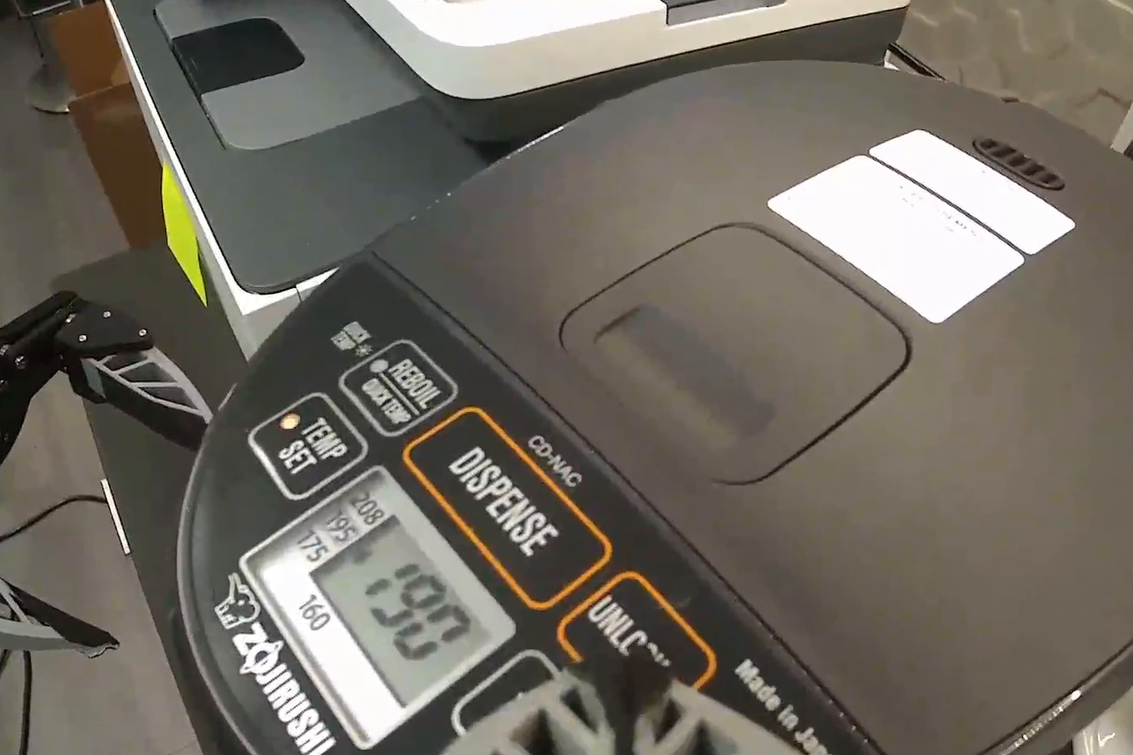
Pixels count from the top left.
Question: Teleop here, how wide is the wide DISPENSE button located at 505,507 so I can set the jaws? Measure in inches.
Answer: 0.7 inches

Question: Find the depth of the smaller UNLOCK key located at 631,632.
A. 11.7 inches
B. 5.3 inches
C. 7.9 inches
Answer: B. 5.3 inches

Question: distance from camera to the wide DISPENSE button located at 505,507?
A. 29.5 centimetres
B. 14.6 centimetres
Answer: B. 14.6 centimetres

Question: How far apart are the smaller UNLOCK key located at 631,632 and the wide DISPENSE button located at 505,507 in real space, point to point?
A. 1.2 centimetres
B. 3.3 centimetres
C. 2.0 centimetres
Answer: B. 3.3 centimetres

